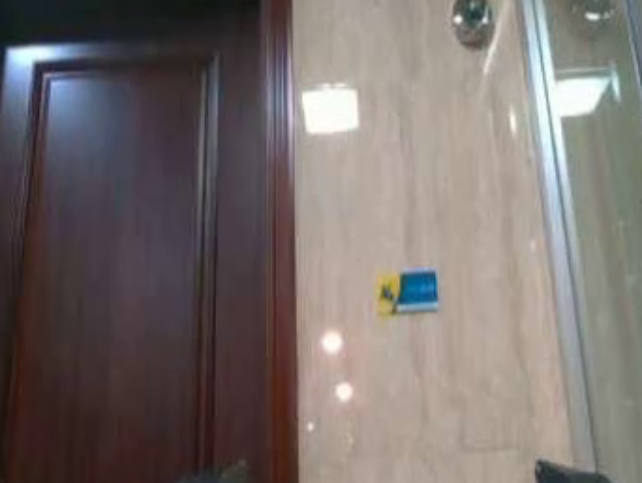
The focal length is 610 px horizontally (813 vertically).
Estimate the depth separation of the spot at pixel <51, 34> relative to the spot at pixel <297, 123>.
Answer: 0.21 metres.
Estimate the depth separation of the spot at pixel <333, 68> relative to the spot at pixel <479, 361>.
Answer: 0.20 metres.
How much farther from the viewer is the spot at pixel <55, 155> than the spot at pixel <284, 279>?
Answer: 0.25 metres.
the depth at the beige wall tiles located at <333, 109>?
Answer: 1.22 metres.
